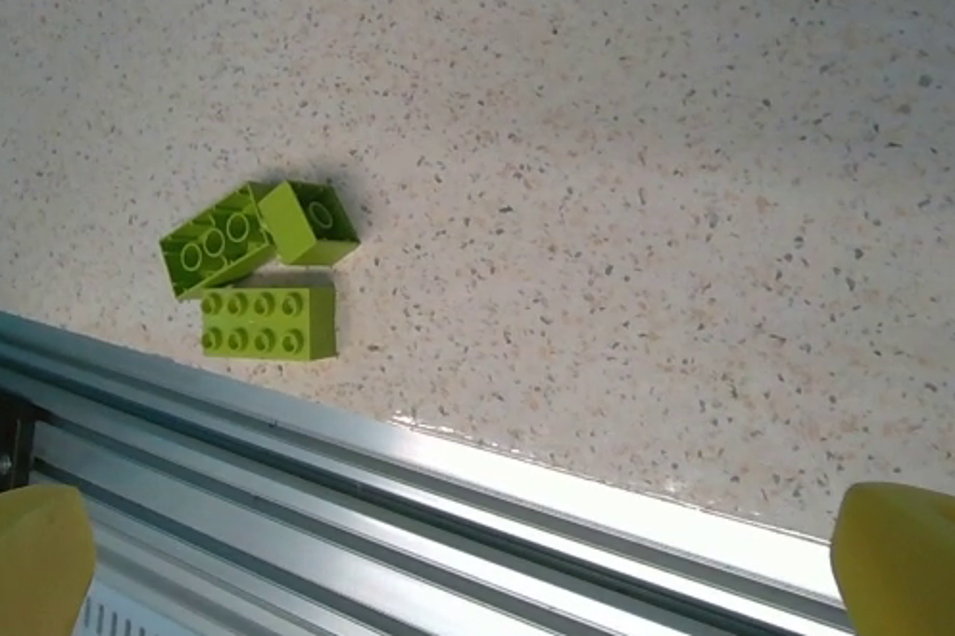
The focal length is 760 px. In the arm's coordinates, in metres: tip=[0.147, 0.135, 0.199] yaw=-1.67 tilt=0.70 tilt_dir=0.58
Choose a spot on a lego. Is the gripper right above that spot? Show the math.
Lego: at (256, 321)
Where the gripper would land: (717, 370)
Error right in the picture ≈ -0.193 m
Error up in the picture ≈ 0.017 m
Picture right, in the arm's axes = (cos(yaw), sin(yaw)) = (cos(-1.67), sin(-1.67)) = (-0.099, -0.995)
Picture up, in the arm's axes = (-sin(yaw), cos(yaw)) = (0.995, -0.099)
Move = error right · picture right + error up · picture up = -0.193 · (-0.099, -0.995) + 0.017 · (0.995, -0.099) = (0.036, 0.190) m
New position = tip + move = (0.147, 0.135) + (0.036, 0.190) = (0.183, 0.325) m
Length of the move = √(0.036² + 0.190²) = 0.193 m
Lined up (within 0.02 m)? 0.193 ≥ 0.02, so no
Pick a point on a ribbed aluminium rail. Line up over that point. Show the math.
Ribbed aluminium rail: at (294, 546)
Where the gripper would land: (717, 370)
Error right in the picture ≈ -0.190 m
Error up in the picture ≈ -0.088 m
Picture right, in the arm's axes = (cos(yaw), sin(yaw)) = (cos(-1.67), sin(-1.67)) = (-0.099, -0.995)
Picture up, in the arm's axes = (-sin(yaw), cos(yaw)) = (0.995, -0.099)
Move = error right · picture right + error up · picture up = -0.190 · (-0.099, -0.995) + (-0.088) · (0.995, -0.099) = (-0.069, 0.198) m
New position = tip + move = (0.147, 0.135) + (-0.069, 0.198) = (0.078, 0.333) m
Length of the move = √((-0.069)² + 0.198²) = 0.210 m
Lined up already (within 0.02 m)? 0.210 ≥ 0.02, so no
